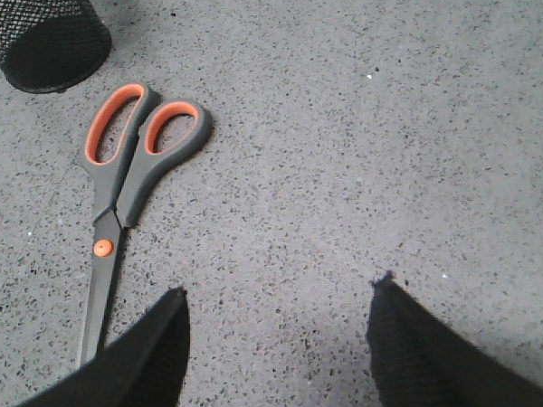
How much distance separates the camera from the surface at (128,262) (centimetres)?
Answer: 25.2 centimetres
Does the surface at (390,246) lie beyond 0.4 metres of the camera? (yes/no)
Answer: No
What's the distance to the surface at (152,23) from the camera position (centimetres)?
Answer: 35.6 centimetres
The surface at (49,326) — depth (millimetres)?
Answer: 238 millimetres
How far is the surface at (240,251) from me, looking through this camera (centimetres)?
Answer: 24.7 centimetres
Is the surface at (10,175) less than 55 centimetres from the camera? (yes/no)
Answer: Yes
